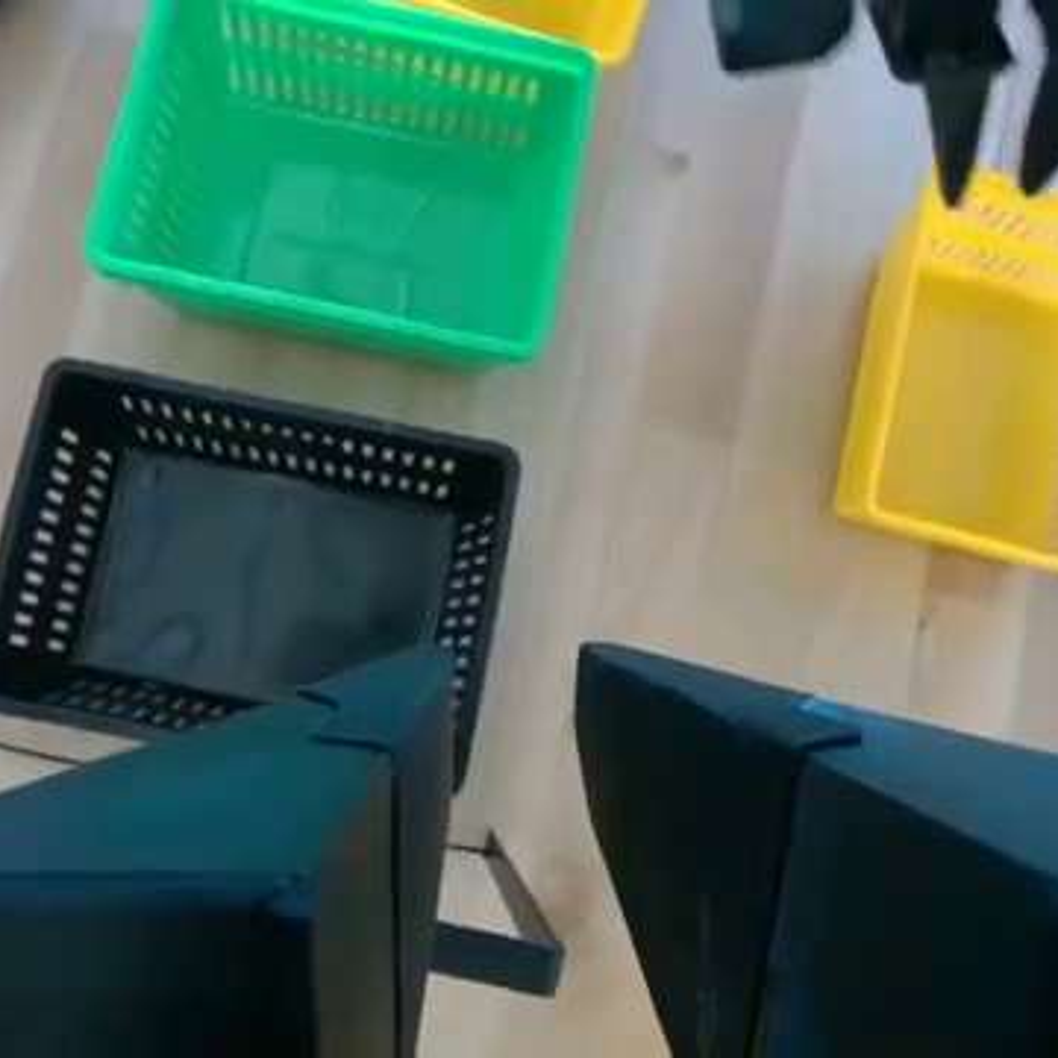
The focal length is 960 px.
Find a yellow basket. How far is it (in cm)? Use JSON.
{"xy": [1033, 298], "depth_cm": 44.7}
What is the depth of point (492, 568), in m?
0.321
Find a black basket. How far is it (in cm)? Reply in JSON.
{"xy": [254, 542], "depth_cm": 37.6}
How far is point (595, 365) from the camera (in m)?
0.453
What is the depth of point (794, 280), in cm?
47.0
